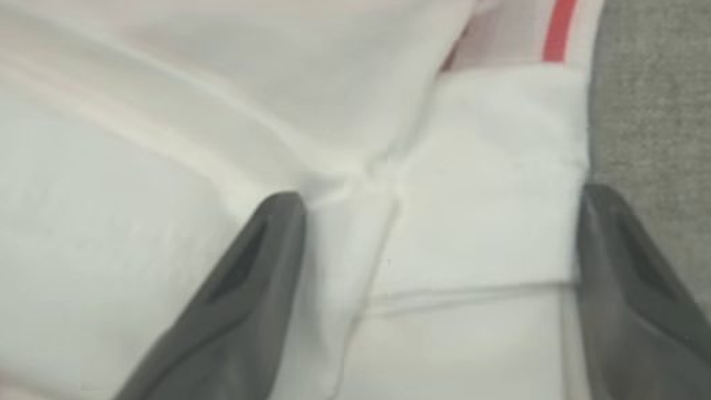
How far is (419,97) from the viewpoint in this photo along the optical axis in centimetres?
10.3

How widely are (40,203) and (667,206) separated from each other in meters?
0.094

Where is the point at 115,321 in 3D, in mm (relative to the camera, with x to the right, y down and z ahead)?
(-34, 17, 103)

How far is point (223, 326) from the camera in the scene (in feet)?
0.271

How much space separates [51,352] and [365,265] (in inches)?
1.84

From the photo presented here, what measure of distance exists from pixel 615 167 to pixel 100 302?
0.078 metres

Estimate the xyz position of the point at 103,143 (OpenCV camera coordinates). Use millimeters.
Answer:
(-40, -9, 112)

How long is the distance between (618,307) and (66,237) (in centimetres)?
8.0

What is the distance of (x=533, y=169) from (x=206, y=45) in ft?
0.189

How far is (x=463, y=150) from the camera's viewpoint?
0.101 metres

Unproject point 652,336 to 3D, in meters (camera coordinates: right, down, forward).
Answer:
(0.034, 0.016, 0.076)

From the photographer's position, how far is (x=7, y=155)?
4.42 inches

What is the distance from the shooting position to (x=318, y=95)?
4.24 inches

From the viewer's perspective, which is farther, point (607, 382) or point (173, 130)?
point (173, 130)

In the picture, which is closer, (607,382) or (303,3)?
(607,382)

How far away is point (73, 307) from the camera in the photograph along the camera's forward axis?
10.5 centimetres

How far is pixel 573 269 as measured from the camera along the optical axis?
0.307 feet

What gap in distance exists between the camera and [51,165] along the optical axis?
11.1cm

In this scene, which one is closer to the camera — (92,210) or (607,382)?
(607,382)

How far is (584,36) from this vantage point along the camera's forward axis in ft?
0.340

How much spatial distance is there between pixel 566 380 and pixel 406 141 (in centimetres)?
4.1
